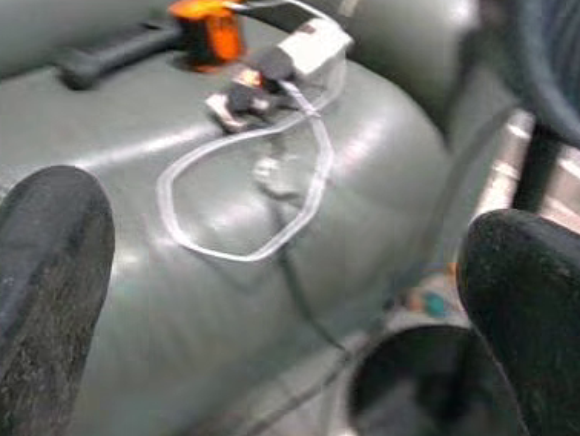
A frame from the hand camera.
Is the surface at (143, 99) nearer to the point the photo was taken from than the surface at (48, 295)? -> no
please estimate depth for the surface at (17, 429) -> 63 mm
What's the distance between the surface at (17, 429) and the surface at (29, 398)? -> 3 mm
What's the range from the camera to the surface at (174, 51)? -> 893 mm
